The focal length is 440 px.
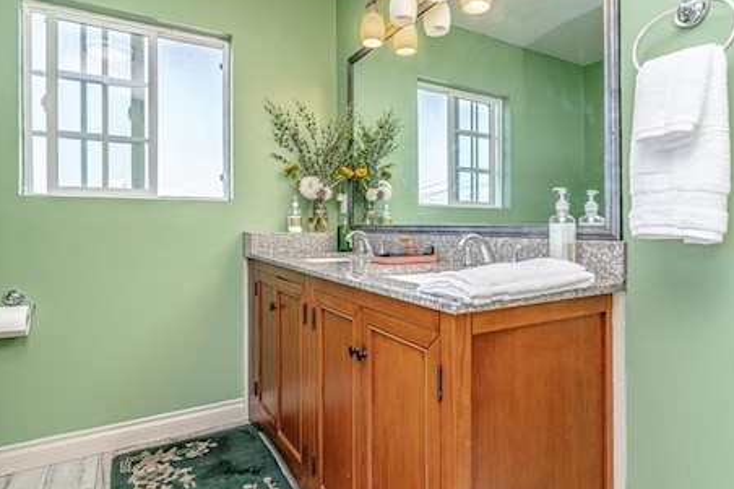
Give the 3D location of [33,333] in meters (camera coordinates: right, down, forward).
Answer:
(-1.51, 0.40, 2.07)

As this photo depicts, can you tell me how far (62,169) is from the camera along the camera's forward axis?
216 centimetres

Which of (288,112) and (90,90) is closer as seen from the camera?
(90,90)

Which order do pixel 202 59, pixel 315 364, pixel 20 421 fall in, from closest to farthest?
pixel 315 364 → pixel 20 421 → pixel 202 59

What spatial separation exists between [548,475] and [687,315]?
523mm

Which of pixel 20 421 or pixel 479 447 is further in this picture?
pixel 20 421

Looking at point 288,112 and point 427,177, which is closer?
point 427,177

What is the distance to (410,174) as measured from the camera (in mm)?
2245

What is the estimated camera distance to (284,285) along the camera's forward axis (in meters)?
1.92

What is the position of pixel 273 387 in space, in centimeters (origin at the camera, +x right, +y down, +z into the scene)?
(-43, 66, 210)

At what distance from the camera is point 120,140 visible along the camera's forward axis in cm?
228

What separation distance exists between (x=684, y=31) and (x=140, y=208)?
230 centimetres

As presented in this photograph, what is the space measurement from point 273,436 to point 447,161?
1.50 metres

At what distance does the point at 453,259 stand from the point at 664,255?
85cm

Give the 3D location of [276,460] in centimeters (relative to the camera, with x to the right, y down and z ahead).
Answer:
(-41, 98, 208)

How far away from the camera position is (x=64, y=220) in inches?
83.1

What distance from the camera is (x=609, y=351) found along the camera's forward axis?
48.4 inches

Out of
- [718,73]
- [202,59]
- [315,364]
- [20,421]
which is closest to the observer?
[718,73]

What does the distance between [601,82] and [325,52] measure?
1.89 m

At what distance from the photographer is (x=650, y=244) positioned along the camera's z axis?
116cm

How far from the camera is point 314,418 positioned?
1636mm

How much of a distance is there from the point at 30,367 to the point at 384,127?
2033 millimetres

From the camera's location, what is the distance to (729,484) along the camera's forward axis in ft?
3.36
